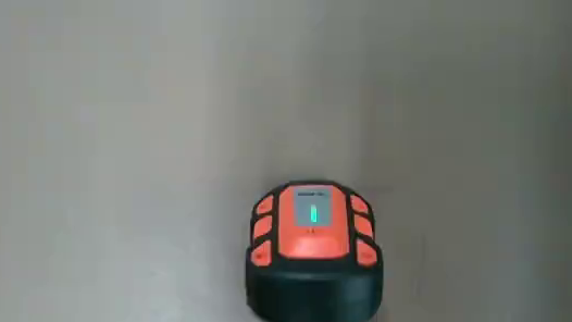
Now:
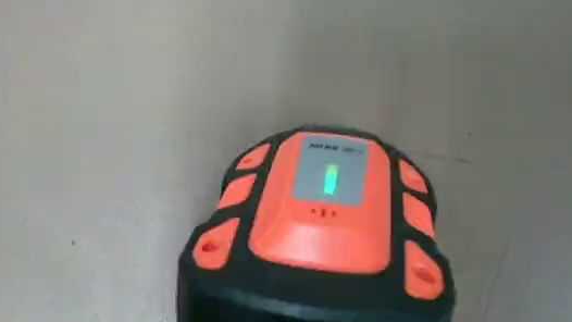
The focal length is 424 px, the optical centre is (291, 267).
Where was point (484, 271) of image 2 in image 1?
[414, 254]
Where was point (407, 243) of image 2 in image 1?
[357, 240]
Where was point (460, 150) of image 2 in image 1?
[387, 184]
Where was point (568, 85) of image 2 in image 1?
[442, 139]
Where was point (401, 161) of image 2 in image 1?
[352, 195]
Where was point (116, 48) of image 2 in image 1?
[170, 149]
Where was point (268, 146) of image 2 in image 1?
[272, 197]
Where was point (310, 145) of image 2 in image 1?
[298, 194]
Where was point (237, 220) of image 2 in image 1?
[269, 241]
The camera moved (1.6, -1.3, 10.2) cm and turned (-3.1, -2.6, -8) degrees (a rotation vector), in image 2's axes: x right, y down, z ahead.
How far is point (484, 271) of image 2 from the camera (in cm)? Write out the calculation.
In image 1: (414, 254)
Lens distortion: small
Without the rotation = (414, 254) rotated by (3.1, 2.6, 8) degrees = (438, 250)
Shift in x = 438 − 484 = -46 px
Pixels from centre = 438 − 291 = 147 px
Depth = (focal length × move right − pixels from centre × move ahead) ÷ shift = (424 × 1.6 − 147 × 10.2) ÷ (-46) = (678.4 − 1499.4) ÷ (-46) = -821 ÷ (-46) = 17.8 cm
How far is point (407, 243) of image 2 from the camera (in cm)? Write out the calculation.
In image 1: (357, 240)
Lens distortion: small
Without the rotation = (357, 240) rotated by (3.1, 2.6, 8) degrees = (382, 228)
Shift in x = 382 − 407 = -25 px
Pixels from centre = 382 − 291 = 91 px
Depth = (focal length × move right − pixels from centre × move ahead) ÷ shift = (424 × 1.6 − 91 × 10.2) ÷ (-25) = (678.4 − 928.2) ÷ (-25) = -249.8 ÷ (-25) = 10.0 cm
